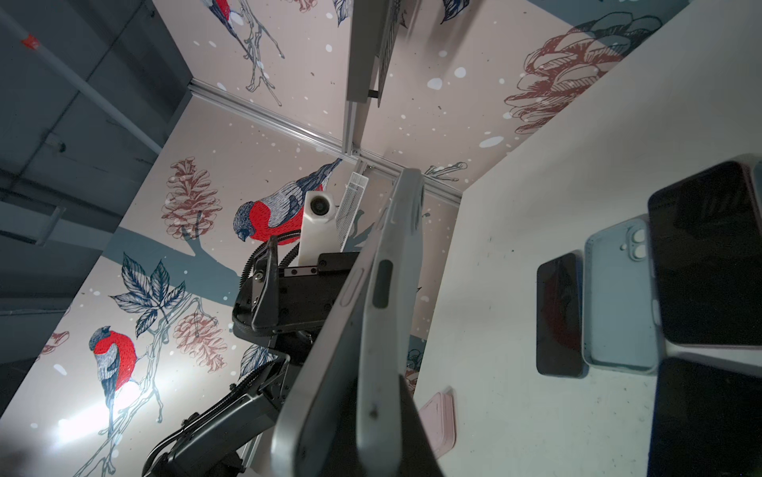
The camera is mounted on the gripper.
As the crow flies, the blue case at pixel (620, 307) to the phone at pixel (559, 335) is 3.1 inches.
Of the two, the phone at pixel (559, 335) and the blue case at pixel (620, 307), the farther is the phone.
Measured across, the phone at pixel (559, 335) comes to 2.3 inches.
